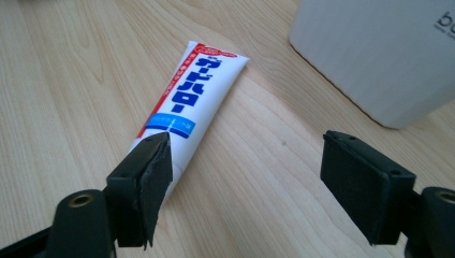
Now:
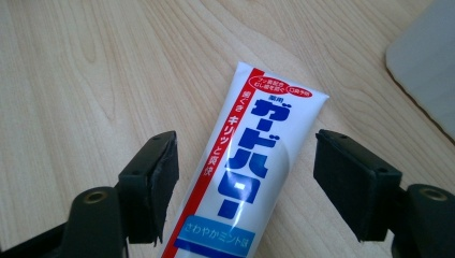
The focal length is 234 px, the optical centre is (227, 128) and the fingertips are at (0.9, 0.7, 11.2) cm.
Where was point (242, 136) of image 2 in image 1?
[189, 75]
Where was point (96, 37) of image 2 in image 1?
[88, 31]
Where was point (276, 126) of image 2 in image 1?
[211, 70]
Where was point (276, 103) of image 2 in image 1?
[212, 60]
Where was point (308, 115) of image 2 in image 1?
[234, 66]
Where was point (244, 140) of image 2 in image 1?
[189, 77]
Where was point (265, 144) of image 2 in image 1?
[203, 79]
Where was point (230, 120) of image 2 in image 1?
[181, 68]
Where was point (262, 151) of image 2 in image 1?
[201, 82]
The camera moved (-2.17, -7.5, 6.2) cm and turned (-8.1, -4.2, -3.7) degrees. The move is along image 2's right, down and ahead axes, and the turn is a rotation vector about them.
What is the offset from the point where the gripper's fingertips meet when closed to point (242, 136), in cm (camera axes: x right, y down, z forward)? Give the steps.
Match in image 1: (189, 75)
Lens distortion: small
Corrected for the turn = (189, 75) rotated by (8.1, 4.2, 3.7) degrees = (210, 38)
Disparity in y = 38 - 136 = -98 px
Pixels from centre = 38 - 128 = -90 px
Depth = (focal length * move down - pixels from centre * move ahead) / disparity = (234 * (-7.5) - (-90) * 6.2) / (-98) = (-1755 - (-558)) / (-98) = -1197 / (-98) = 12.2 cm
Right of the camera = (x - centre x) * depth / focal length = (242 - 227) * 12.2 / 234 = 0.8 cm
Down from the camera = (y - centre y) * depth / focal length = (136 - 128) * 12.2 / 234 = 0.4 cm
From the fingertips = (right, down, depth) - fingertips = (0.8, 0.4, 12.2) - (0.9, 0.7, 11.2) = (-0.1, -0.3, 1.0) cm
Between the fingers? maybe
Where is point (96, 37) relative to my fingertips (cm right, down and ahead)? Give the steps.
Match in image 1: (88, 31)
Lens distortion: small
Corrected for the turn = (88, 31) rotated by (8.1, 4.2, 3.7) degrees = (109, -14)
Disparity in y = -14 - 37 = -51 px
Pixels from centre = -14 - 128 = -142 px
Depth = (focal length * move down - pixels from centre * move ahead) / disparity = (234 * (-7.5) - (-142) * 6.2) / (-51) = (-1755 - (-880.4)) / (-51) = -874.6 / (-51) = 17.1 cm
Right of the camera = (x - centre x) * depth / focal length = (96 - 227) * 17.1 / 234 = -9.6 cm
Down from the camera = (y - centre y) * depth / focal length = (37 - 128) * 17.1 / 234 = -6.7 cm
From the fingertips = (right, down, depth) - fingertips = (-9.6, -6.7, 17.1) - (0.9, 0.7, 11.2) = (-10.5, -7.4, 5.9) cm
Between the fingers? no
